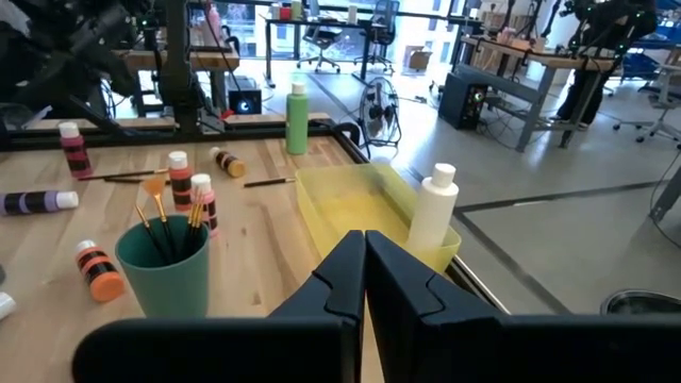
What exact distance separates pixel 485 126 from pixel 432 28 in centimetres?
226.8

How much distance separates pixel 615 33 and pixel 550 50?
563mm

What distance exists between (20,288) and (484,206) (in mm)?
2324

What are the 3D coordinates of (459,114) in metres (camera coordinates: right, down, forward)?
(1.218, -0.750, 3.488)

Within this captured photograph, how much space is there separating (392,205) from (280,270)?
0.858 feet

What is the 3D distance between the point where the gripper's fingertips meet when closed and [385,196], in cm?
57.2

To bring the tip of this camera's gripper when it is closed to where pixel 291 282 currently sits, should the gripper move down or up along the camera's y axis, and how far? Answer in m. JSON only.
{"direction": "down", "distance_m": 0.109}

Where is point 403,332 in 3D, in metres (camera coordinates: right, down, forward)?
(0.012, 0.027, 0.065)

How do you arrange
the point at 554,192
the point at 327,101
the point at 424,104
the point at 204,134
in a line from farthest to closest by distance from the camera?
the point at 424,104 → the point at 327,101 → the point at 554,192 → the point at 204,134

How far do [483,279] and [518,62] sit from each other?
8.632 ft

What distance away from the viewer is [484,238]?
6.561 ft

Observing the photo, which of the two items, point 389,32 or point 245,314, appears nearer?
point 245,314

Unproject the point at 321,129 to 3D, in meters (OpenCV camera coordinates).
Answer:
(-0.044, -0.160, 0.932)

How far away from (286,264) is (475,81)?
3.393m

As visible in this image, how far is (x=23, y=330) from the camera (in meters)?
0.375

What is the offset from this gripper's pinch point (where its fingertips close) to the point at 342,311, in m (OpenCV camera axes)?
(-0.010, 0.003, -0.049)

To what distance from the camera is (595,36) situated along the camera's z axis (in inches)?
117.52

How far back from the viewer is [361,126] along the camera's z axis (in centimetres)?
267.1

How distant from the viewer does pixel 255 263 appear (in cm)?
49.9

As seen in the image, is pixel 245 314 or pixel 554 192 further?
pixel 554 192

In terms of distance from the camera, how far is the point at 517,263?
1838 millimetres

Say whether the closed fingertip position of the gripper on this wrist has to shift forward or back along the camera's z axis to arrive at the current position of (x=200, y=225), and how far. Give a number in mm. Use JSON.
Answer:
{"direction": "forward", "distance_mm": 262}

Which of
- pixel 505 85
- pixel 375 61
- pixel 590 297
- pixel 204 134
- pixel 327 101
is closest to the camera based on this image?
pixel 204 134

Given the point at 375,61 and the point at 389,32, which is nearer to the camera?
the point at 389,32

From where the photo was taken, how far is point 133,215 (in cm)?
56.6

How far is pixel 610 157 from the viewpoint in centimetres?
320.3

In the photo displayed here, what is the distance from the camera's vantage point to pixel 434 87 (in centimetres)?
464.0
